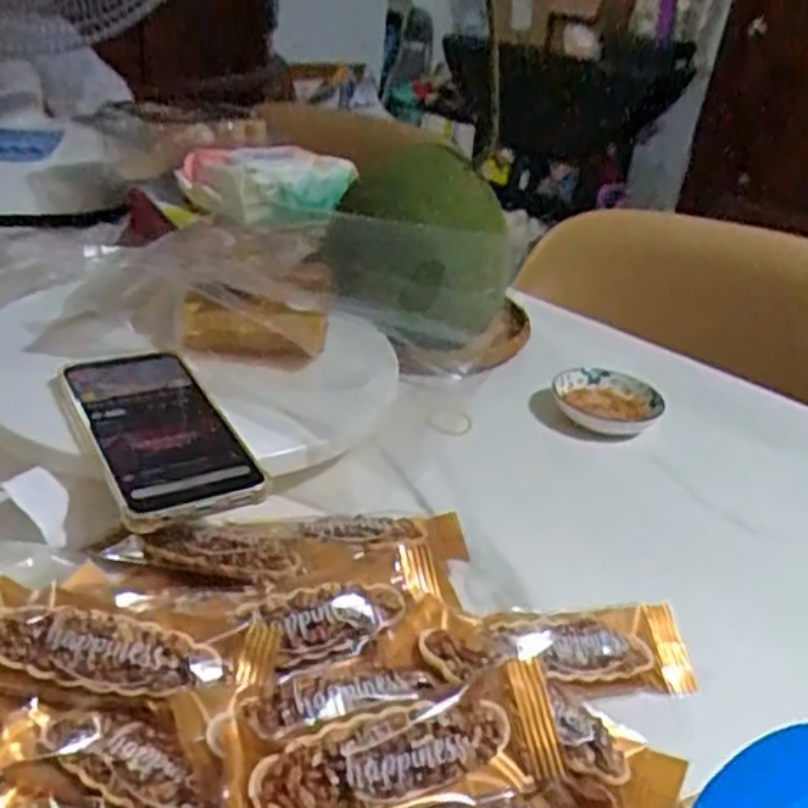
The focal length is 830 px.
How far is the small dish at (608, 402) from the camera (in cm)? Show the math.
Opposite edges: (551, 385), (664, 411)
Real size ≈ 9.4 cm
Size in pixels = √((664 - 551)² + (411 - 385)²) = 116 px
Distance = focal length × real size / size in pixels = 830 × 9.4 / 116 = 67.3 cm
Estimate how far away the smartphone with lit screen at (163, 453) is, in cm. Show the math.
Opposite edges: (113, 358), (199, 516)
Real size ≈ 10.7 cm
Size in pixels = √((199 - 113)² + (516 - 358)²) = 180 px
Distance = focal length × real size / size in pixels = 830 × 10.7 / 180 = 49.3 cm
